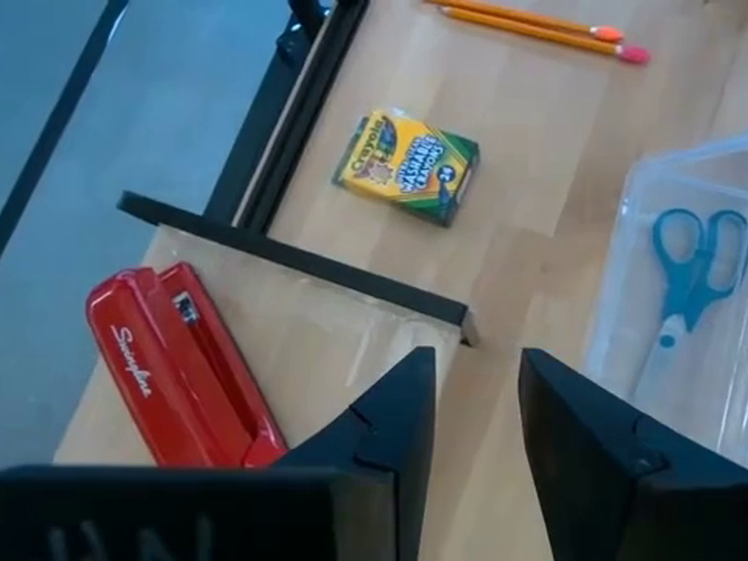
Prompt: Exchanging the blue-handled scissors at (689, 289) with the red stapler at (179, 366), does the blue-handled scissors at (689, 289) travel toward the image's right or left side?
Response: Left.

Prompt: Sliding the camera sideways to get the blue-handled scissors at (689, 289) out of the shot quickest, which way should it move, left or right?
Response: Left.

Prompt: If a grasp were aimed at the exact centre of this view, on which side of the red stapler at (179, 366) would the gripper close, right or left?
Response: Right.

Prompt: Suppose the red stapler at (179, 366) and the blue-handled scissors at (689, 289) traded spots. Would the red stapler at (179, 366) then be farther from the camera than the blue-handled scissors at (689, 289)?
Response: Yes.

